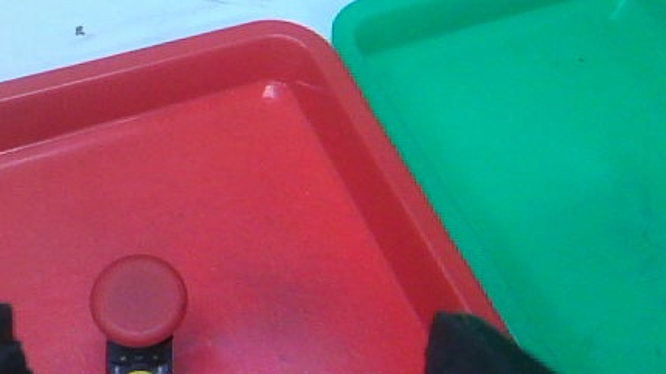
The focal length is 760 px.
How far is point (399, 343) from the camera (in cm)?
37.6
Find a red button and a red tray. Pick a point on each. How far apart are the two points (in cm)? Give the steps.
Red button: pixel (137, 295), depth ≈ 29.7 cm
Red tray: pixel (227, 152), depth ≈ 42.9 cm
Difference across the image ≈ 7.0 cm
Depth difference = 42.9 - 29.7 = 13.2 cm
Distance = √(difference across the image² + depth difference²) = √(7.0² + 13.2²) = 14.9 cm
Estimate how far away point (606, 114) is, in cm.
47.1
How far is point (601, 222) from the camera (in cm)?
42.7
